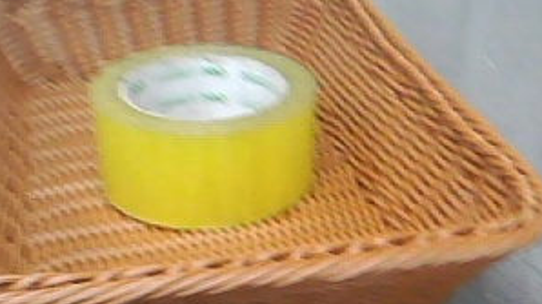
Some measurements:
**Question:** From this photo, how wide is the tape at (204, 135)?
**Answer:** 4.1 inches

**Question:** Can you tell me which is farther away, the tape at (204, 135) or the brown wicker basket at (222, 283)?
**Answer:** The tape

